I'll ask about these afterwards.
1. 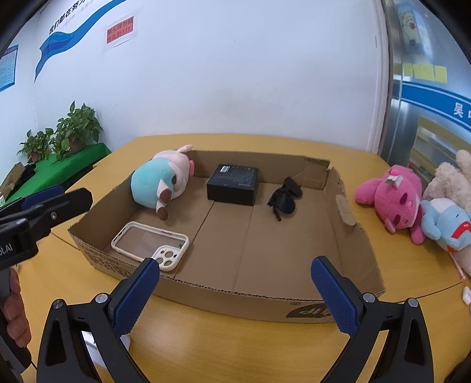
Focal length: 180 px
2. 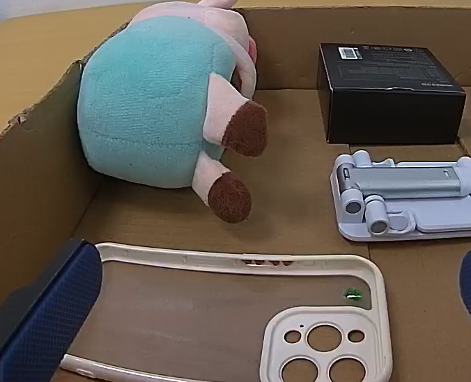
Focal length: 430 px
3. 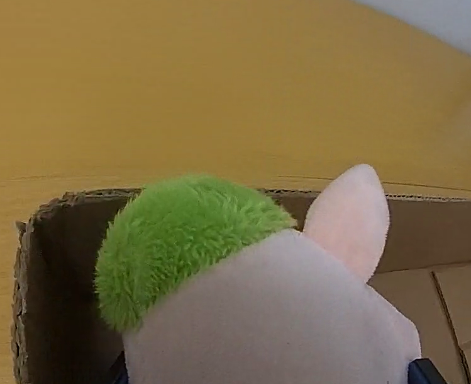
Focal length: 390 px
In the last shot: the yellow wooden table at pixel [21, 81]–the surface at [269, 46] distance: 9.1 inches.
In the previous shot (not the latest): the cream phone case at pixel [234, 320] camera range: 7.4 inches.
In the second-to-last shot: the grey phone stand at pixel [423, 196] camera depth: 8.6 inches.
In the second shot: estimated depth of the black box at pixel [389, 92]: 10.6 inches.
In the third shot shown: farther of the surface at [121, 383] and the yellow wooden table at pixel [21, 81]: The yellow wooden table at pixel [21, 81].
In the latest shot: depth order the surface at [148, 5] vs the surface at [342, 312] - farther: The surface at [148, 5].
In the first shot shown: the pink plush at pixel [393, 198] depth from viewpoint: 11.2 inches.
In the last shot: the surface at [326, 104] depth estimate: 13.3 inches.
